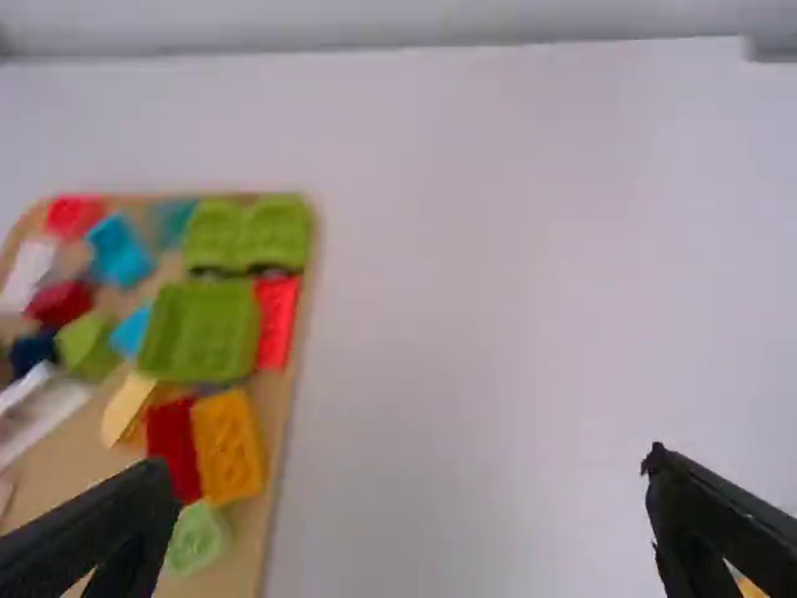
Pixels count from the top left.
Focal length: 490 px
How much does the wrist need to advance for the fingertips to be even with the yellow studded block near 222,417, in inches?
6.7 inches.
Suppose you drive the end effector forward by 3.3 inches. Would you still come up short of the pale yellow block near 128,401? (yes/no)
Yes.
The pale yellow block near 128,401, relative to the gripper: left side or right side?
Left.
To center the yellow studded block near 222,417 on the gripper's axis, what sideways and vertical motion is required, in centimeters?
Left by 11.7 centimeters / down by 12.4 centimeters.
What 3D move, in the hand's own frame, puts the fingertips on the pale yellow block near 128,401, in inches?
Left by 7.0 inches / down by 4.6 inches / forward by 6.9 inches.
